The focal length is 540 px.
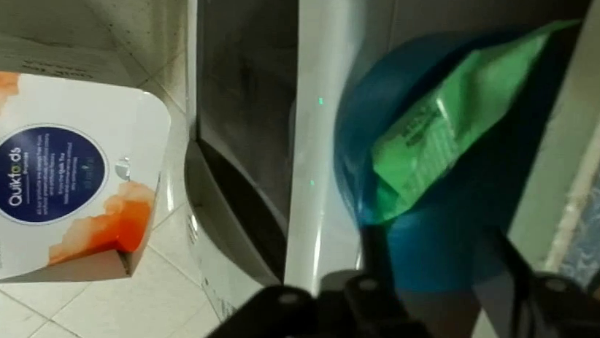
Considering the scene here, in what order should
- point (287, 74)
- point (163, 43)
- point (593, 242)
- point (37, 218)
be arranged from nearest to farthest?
point (593, 242)
point (37, 218)
point (287, 74)
point (163, 43)

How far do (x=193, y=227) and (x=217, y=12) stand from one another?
165mm

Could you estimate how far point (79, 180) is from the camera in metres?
0.351

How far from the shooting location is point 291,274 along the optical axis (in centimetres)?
28.4

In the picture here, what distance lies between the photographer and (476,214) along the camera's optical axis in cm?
21.9

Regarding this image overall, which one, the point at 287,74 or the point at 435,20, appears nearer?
the point at 435,20

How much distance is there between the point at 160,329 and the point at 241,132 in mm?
235

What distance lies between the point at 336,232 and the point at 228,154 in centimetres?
19.9

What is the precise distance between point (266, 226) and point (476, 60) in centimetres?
21.2

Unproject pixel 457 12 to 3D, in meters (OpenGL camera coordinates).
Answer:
(0.071, 0.070, -0.242)

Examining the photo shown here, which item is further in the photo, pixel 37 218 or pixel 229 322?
pixel 37 218

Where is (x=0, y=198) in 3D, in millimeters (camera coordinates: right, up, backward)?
(-174, -18, -325)

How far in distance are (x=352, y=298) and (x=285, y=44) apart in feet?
1.261

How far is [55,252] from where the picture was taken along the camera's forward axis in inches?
14.15

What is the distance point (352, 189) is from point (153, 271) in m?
0.362

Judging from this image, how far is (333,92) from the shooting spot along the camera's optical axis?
0.235m

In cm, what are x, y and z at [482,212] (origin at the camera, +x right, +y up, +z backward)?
(7.7, -1.8, -21.9)

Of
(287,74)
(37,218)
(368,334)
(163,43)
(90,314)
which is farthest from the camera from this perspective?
(90,314)

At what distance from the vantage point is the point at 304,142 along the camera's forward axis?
0.831 ft

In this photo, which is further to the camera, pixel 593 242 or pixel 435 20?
pixel 435 20

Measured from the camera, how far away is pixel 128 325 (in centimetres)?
53.8

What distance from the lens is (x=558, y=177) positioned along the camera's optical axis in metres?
0.180

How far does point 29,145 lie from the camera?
1.065 feet
